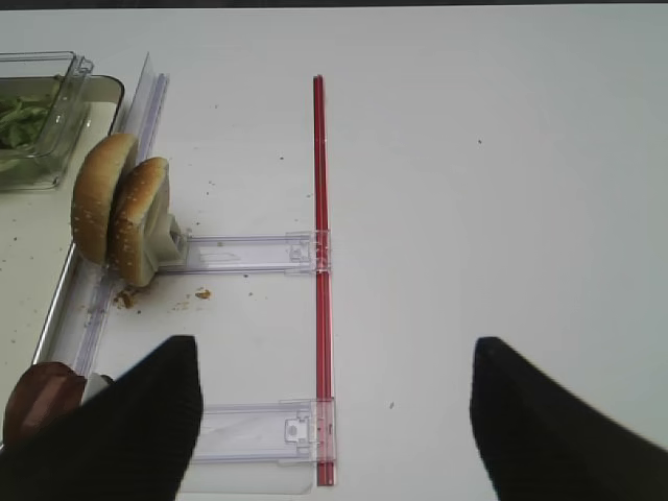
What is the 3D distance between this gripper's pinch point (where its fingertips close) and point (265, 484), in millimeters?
228

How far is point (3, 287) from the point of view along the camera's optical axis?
0.386m

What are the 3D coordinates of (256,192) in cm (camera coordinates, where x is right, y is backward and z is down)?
(-7.1, -44.8, -3.7)

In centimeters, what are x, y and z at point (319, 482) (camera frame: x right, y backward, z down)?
(-1.0, -31.1, 15.0)

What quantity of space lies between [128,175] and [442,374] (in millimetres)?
252

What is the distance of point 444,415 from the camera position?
1.101ft

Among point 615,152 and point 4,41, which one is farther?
point 4,41

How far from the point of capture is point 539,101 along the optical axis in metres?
0.522

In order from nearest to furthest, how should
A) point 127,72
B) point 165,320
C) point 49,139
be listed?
point 165,320
point 49,139
point 127,72

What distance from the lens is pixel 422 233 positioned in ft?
1.390

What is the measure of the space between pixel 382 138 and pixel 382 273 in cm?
15.4

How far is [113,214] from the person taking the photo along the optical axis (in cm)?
32.8

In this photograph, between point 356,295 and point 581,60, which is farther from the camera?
point 581,60

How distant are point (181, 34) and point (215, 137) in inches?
7.04

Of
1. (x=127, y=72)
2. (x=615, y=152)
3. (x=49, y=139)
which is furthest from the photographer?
(x=127, y=72)

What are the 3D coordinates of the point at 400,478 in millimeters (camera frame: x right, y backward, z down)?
(39, -313, 149)

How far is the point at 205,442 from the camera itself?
32.4 centimetres

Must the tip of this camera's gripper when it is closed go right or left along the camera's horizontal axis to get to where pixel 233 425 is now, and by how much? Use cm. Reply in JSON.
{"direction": "left", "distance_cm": 6.7}

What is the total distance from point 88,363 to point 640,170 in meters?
0.484

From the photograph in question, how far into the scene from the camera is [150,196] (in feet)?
1.095

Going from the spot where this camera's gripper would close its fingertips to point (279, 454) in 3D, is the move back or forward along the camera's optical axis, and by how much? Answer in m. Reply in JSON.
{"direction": "forward", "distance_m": 0.200}

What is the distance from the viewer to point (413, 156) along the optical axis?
47.7 centimetres

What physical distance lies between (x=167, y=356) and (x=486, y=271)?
1.097 ft

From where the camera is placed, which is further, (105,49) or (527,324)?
(105,49)

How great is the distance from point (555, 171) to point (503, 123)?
0.073 meters

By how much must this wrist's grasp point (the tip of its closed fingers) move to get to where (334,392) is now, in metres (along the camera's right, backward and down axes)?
(-0.001, -0.224, 0.074)

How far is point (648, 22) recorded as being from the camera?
23.89 inches
